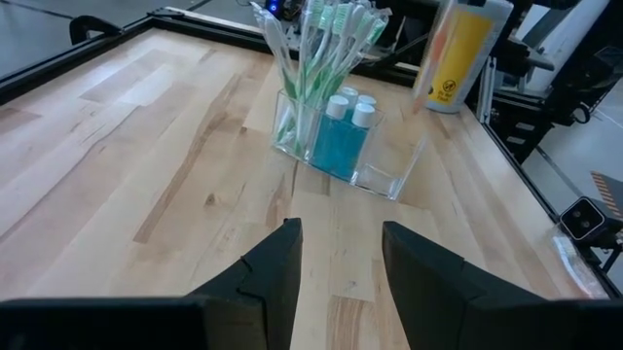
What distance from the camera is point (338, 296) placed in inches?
10.09

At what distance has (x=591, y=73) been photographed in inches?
30.77

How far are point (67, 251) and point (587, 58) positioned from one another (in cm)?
106.5

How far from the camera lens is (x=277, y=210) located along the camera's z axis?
320 mm

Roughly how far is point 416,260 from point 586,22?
0.962 metres

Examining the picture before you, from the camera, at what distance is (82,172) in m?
0.303

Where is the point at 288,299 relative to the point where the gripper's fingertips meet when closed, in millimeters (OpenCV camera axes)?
(-17, 13, -28)

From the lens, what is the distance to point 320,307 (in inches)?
9.63

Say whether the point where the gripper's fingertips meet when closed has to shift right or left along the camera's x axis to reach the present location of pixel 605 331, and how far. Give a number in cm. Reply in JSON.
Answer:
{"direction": "right", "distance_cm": 2.3}

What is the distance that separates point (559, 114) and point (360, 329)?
94.2cm

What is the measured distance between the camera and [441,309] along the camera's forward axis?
0.067 meters

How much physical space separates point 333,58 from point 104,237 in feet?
0.865

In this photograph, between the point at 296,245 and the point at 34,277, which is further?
the point at 34,277

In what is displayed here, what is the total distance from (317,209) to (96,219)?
20.0 centimetres

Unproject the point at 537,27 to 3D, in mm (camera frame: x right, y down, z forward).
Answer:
(552, -372, 770)

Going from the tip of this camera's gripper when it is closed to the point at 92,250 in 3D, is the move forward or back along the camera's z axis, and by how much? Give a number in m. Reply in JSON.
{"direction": "forward", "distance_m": 0.134}

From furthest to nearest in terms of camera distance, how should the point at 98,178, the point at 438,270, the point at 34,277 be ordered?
1. the point at 98,178
2. the point at 34,277
3. the point at 438,270

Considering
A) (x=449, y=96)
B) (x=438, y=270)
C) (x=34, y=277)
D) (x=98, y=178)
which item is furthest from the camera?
(x=449, y=96)

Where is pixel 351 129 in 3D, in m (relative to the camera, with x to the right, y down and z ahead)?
(0.041, -0.053, 0.345)

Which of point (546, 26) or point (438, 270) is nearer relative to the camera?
point (438, 270)

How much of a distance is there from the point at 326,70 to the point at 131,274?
256 mm

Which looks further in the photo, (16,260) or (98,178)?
(98,178)

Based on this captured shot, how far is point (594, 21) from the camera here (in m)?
0.714

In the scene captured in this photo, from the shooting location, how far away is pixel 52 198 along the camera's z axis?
27.3 cm

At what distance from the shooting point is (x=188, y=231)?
0.912ft

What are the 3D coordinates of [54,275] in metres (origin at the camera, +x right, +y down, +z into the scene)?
(-0.185, 0.070, 0.222)

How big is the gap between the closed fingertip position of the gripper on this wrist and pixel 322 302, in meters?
0.160
